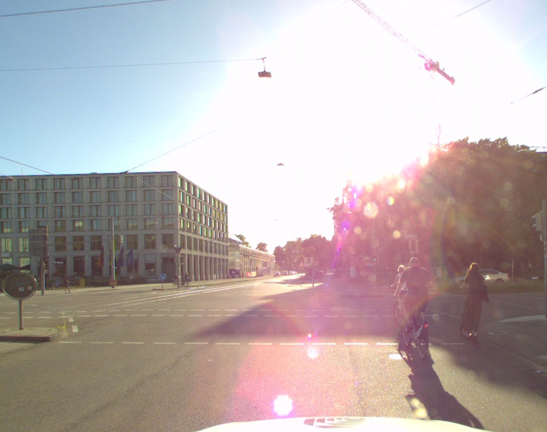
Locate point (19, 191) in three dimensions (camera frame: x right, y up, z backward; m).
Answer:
(-51.84, 4.25, -89.79)

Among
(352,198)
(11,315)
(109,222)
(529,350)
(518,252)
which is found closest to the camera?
(529,350)

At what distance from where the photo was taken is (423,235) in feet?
125

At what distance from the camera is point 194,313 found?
14.3 metres

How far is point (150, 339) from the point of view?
29.3 ft

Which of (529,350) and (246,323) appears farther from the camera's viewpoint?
(246,323)

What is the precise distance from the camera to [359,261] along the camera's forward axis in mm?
75488

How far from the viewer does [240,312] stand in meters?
14.2

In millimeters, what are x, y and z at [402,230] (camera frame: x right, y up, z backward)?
(13724, -1433, -38851)

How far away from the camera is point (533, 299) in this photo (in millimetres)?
15061

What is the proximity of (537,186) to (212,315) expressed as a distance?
37.4 meters

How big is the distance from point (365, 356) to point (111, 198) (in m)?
87.9

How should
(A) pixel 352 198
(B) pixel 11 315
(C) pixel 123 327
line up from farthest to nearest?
(A) pixel 352 198 > (B) pixel 11 315 > (C) pixel 123 327

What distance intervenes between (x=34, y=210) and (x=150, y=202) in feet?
80.3

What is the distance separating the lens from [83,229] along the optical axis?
8664 centimetres

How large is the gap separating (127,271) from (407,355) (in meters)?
84.6

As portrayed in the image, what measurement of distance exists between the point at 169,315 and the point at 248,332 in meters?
5.30

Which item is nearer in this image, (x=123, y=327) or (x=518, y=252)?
(x=123, y=327)

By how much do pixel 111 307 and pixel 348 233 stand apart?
31.4 meters

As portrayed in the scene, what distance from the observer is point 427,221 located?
37.4 metres

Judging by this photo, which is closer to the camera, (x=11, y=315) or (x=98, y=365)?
(x=98, y=365)

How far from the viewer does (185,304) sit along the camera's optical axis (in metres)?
17.8

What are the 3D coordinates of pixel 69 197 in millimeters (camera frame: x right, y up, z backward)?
(-41456, 3063, -88203)
